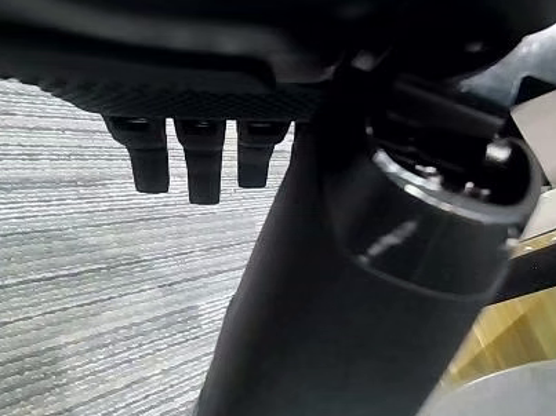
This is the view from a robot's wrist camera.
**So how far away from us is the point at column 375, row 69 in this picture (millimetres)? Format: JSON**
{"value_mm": 60}

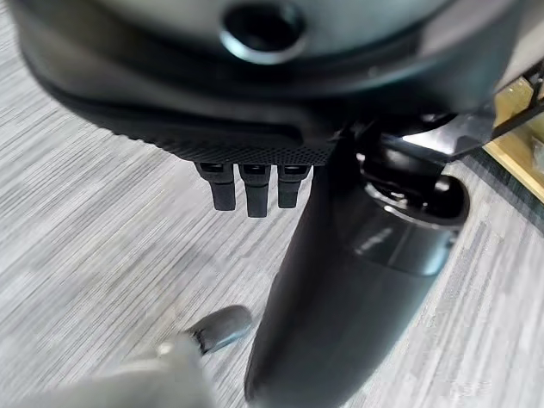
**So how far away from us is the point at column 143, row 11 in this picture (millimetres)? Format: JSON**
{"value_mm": 42}

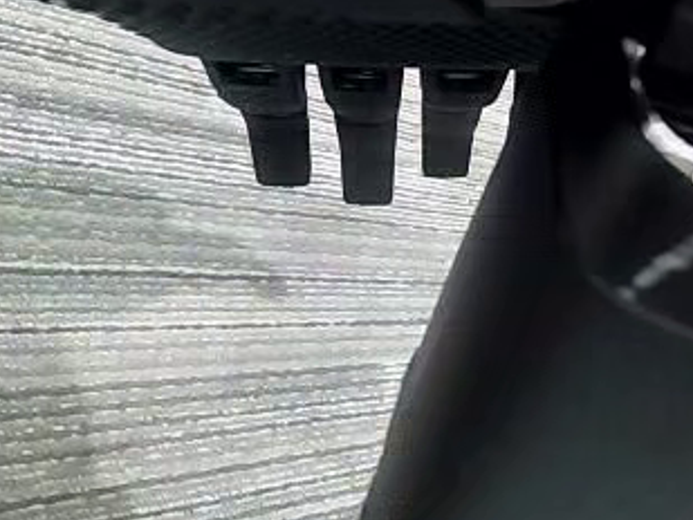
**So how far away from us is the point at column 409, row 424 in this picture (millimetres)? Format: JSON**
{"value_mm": 73}

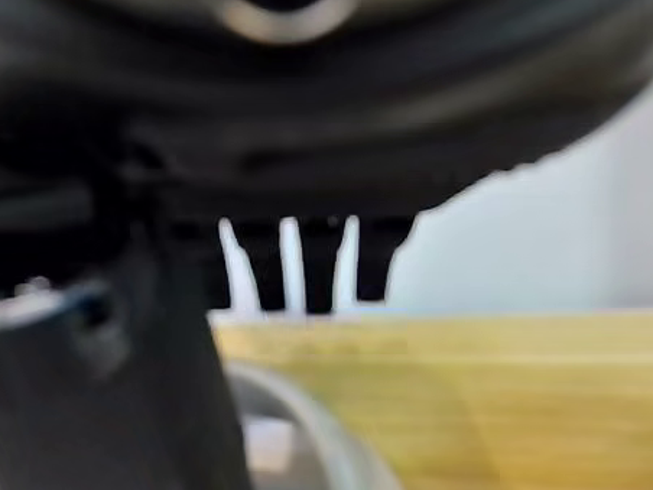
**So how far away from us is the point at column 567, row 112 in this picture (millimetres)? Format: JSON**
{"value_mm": 53}

